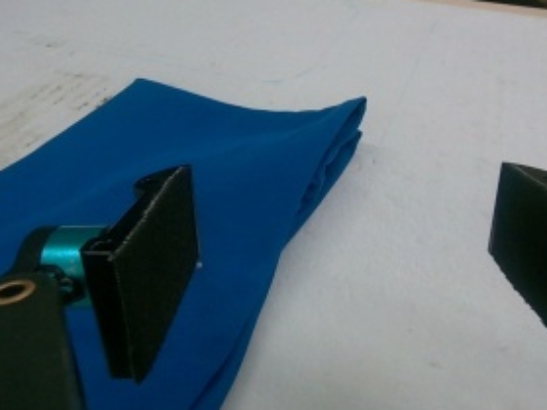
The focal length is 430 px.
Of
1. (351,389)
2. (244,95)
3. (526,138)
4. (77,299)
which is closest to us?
(77,299)

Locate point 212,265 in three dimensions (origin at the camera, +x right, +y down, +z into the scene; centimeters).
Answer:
(-2.6, 2.6, 18.7)

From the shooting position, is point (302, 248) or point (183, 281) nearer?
point (183, 281)

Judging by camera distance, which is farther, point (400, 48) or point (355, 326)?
point (400, 48)

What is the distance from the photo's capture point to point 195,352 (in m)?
0.161

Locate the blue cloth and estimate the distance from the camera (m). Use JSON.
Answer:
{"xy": [244, 173], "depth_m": 0.220}

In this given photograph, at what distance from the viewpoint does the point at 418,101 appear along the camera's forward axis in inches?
10.97

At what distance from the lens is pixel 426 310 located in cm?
16.9

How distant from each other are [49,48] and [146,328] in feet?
1.231

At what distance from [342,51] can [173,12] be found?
0.185 meters

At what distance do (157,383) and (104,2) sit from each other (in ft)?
1.397

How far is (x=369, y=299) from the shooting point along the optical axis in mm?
175

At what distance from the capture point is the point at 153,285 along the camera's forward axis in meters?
0.084

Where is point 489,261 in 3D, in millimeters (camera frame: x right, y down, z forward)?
(96, 25, 183)

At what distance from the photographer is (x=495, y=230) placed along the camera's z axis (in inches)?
4.01

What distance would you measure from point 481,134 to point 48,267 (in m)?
0.242

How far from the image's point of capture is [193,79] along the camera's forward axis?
1.041 feet

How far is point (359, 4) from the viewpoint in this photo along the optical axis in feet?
1.331
